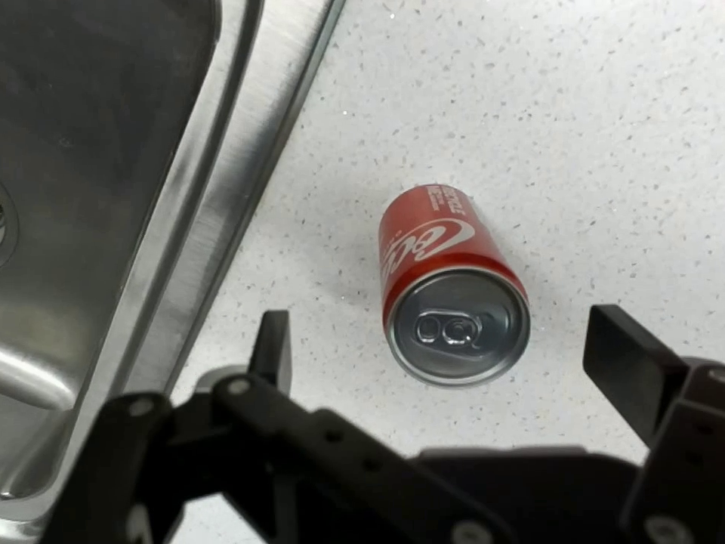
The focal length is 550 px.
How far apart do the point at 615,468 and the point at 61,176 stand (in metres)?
0.43

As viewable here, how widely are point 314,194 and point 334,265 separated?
0.144 feet

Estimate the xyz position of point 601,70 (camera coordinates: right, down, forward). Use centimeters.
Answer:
(11.7, -9.9, 27.8)

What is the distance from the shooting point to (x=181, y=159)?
0.942 ft

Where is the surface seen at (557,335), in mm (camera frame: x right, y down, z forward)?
(117, 38, 339)

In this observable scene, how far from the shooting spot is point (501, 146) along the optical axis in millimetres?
293

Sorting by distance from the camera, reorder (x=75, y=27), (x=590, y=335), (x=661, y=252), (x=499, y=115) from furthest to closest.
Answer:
(x=75, y=27)
(x=661, y=252)
(x=499, y=115)
(x=590, y=335)

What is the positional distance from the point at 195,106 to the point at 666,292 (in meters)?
0.28

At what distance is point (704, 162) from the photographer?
29.6cm

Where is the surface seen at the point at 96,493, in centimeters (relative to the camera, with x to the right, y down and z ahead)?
(-4.2, 3.5, 8.5)

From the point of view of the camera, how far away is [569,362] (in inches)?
13.67

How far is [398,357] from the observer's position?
223 mm

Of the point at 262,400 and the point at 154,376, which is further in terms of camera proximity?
the point at 154,376

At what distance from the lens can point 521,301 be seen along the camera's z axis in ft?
0.71

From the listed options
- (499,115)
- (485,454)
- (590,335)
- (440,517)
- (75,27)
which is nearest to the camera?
(440,517)

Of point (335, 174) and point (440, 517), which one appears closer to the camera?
point (440, 517)

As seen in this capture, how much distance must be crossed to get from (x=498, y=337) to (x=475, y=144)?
0.378 feet

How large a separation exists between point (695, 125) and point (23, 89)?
42.9cm

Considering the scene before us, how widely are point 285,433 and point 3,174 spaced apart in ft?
1.42

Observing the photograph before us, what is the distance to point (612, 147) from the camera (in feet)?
0.96

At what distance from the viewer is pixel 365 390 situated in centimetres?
35.7

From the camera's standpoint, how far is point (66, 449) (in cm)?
37.2
